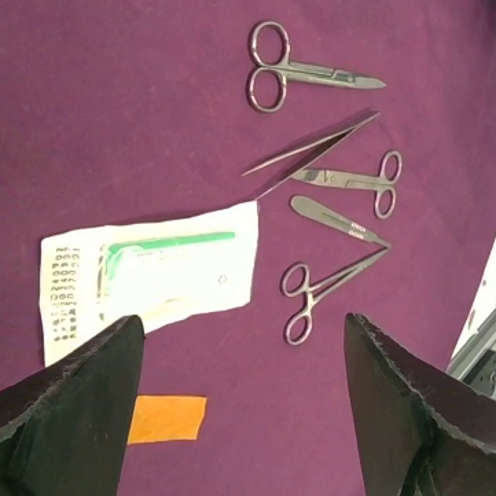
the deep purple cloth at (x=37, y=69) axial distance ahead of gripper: 100 mm.
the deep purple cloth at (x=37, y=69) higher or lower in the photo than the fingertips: Higher.
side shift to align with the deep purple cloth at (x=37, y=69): Left: 81 mm.
